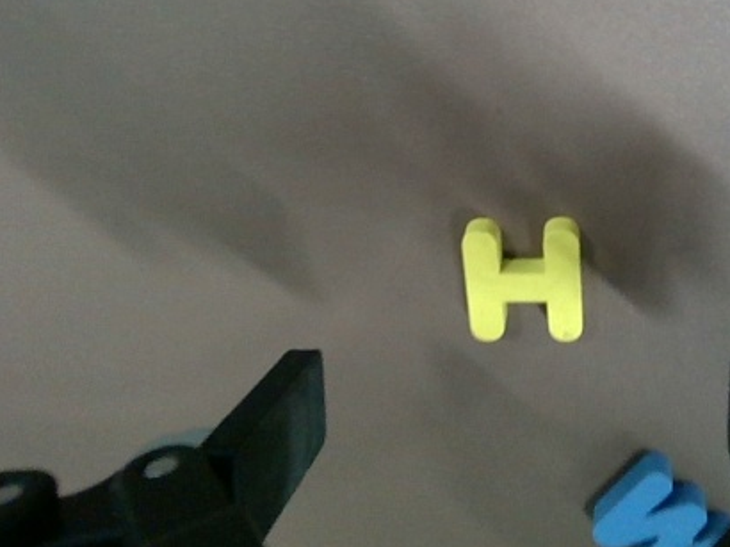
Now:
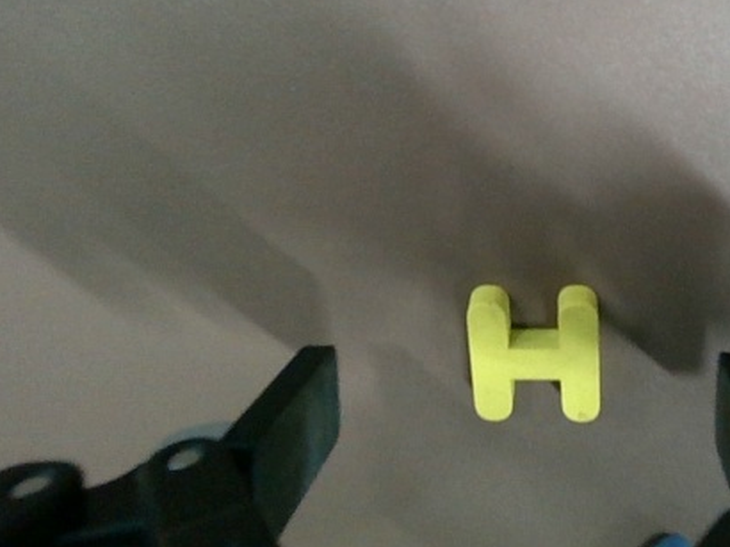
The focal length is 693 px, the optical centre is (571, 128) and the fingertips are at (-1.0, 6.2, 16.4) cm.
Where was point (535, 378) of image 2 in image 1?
[524, 300]
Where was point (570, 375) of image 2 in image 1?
[555, 298]
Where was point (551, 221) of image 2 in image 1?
[534, 161]
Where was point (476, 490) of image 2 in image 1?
[474, 408]
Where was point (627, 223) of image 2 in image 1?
[604, 160]
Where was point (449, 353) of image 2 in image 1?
[446, 279]
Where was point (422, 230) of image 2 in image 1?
[418, 169]
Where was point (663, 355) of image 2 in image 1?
[640, 281]
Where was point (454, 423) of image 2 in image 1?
[451, 344]
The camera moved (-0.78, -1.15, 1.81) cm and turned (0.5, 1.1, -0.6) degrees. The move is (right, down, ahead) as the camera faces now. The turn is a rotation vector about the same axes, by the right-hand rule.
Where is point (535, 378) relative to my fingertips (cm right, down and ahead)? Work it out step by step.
Same point in image 1: (524, 300)
Lens distortion: small
With the camera's turn undone = (524, 300) rotated by (-0.5, -1.1, 0.6) degrees = (509, 306)
Parallax in y = 306 - 378 = -72 px
Pixels from centre = 306 - 128 = 178 px
Depth = (focal length * move down - pixels from centre * move ahead) / parallax = (693 * (-1.15) - 178 * 1.81) / (-72) = (-796.95 - 322.18) / (-72) = -1119.13 / (-72) = 15.5 cm
Right of the camera = (x - centre x) * depth / focal length = (535 - 571) * 15.5 / 693 = -0.8 cm
Down from the camera = (y - centre y) * depth / focal length = (378 - 128) * 15.5 / 693 = 5.6 cm
From the fingertips = (right, down, depth) - fingertips = (-0.8, 5.6, 15.5) - (-1.0, 6.2, 16.4) = (0.2, -0.6, -0.9) cm
Between the fingers? yes
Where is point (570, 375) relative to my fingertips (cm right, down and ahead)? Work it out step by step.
Same point in image 1: (555, 298)
Lens distortion: small
With the camera's turn undone = (555, 298) rotated by (-0.5, -1.1, 0.6) degrees = (540, 304)
Parallax in y = 304 - 375 = -71 px
Pixels from centre = 304 - 128 = 176 px
Depth = (focal length * move down - pixels from centre * move ahead) / parallax = (693 * (-1.15) - 176 * 1.81) / (-71) = (-796.95 - 318.56) / (-71) = -1115.51 / (-71) = 15.7 cm
Right of the camera = (x - centre x) * depth / focal length = (570 - 571) * 15.7 / 693 = 0.0 cm
Down from the camera = (y - centre y) * depth / focal length = (375 - 128) * 15.7 / 693 = 5.6 cm
From the fingertips = (right, down, depth) - fingertips = (0.0, 5.6, 15.7) - (-1.0, 6.2, 16.4) = (1.0, -0.6, -0.7) cm
Between the fingers? yes
